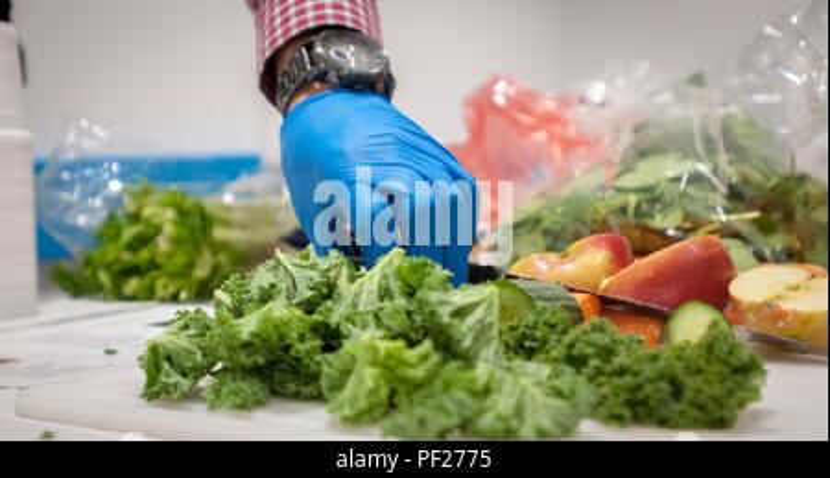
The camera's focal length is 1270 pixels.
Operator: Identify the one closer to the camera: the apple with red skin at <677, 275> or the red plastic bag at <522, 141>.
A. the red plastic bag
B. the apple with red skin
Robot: B. the apple with red skin
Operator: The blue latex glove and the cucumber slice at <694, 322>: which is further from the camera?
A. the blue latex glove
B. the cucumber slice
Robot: A. the blue latex glove
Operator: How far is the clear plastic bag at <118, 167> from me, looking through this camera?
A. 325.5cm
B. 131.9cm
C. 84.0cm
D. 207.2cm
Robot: B. 131.9cm
